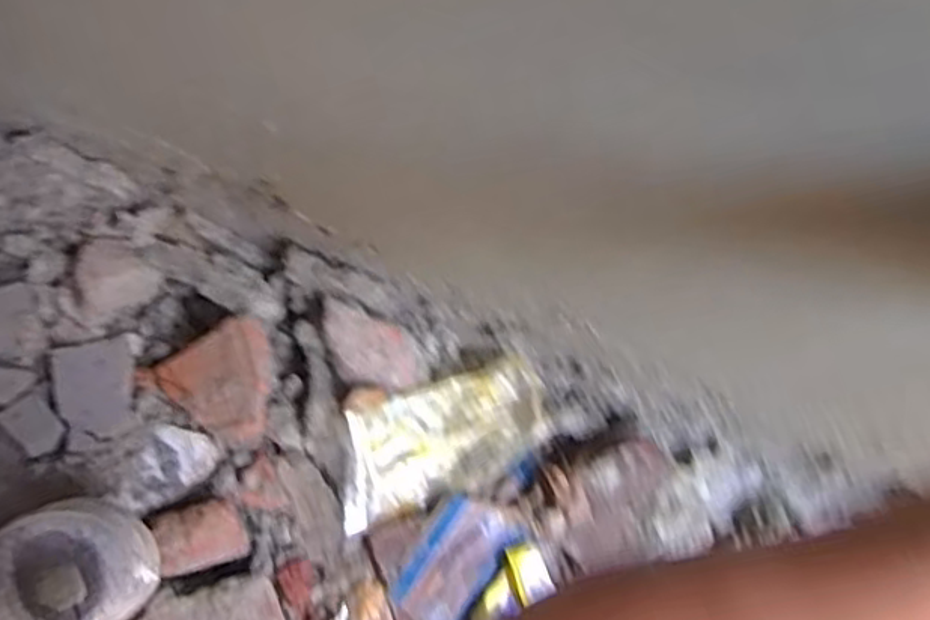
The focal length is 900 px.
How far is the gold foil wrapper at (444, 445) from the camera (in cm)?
67.2
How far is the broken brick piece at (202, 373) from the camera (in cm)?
68.0
